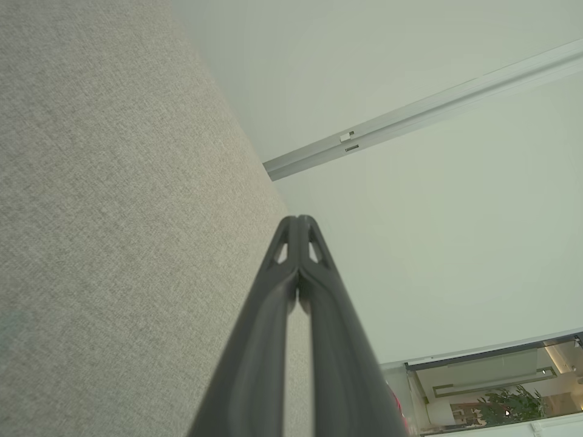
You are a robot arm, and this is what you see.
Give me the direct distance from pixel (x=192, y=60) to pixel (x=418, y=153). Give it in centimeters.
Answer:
Going straight from pixel (x=192, y=60) to pixel (x=418, y=153) covers 61 cm.
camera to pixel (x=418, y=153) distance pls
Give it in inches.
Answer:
Along the camera's viewing axis, pixel (x=418, y=153) is 30 in out.
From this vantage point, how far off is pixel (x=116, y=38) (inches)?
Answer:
From the lens, pixel (x=116, y=38) is about 9 in away.
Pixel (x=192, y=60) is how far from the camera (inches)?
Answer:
Pixel (x=192, y=60) is at a depth of 14 in.
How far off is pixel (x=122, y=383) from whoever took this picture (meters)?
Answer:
Pixel (x=122, y=383) appears at a camera distance of 0.17 m.
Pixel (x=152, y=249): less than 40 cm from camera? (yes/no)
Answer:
Yes
